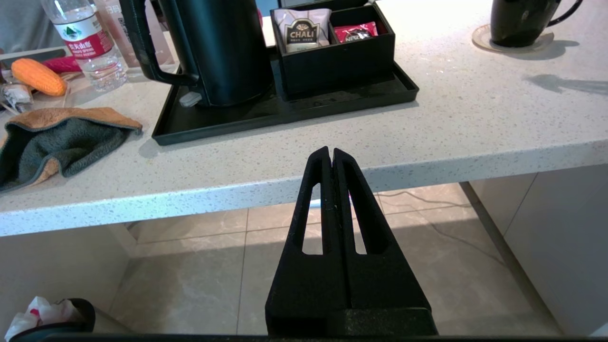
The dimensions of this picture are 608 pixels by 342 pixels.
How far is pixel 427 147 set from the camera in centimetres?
36.0

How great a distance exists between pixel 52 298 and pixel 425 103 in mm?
1207

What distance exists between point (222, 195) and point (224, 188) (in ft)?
0.039

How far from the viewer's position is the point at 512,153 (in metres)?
0.344

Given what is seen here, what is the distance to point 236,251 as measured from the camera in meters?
1.308

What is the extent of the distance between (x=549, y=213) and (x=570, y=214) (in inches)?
2.75

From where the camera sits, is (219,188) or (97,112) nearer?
(219,188)

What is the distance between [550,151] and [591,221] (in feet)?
2.028

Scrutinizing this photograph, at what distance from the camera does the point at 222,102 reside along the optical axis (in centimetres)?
46.5

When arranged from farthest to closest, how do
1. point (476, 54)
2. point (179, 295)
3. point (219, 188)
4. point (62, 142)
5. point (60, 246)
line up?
point (179, 295) → point (60, 246) → point (476, 54) → point (62, 142) → point (219, 188)

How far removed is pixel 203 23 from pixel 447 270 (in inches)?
44.82

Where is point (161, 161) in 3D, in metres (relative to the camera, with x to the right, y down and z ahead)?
(-0.185, -0.020, 0.399)

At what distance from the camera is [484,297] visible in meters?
1.065

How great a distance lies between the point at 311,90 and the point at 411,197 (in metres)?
1.043

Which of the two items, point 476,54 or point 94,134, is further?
point 476,54

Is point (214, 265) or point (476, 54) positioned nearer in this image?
point (476, 54)

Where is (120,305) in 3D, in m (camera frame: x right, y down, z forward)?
(-0.722, 0.504, 1.207)

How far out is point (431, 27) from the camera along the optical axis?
60.7cm

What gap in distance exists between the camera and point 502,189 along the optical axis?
1.092 meters

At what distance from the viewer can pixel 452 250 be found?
1194 mm

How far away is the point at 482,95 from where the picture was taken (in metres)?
0.422

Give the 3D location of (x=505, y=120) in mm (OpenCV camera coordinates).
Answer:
(250, -71, 379)

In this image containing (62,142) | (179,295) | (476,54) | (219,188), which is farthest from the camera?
(179,295)
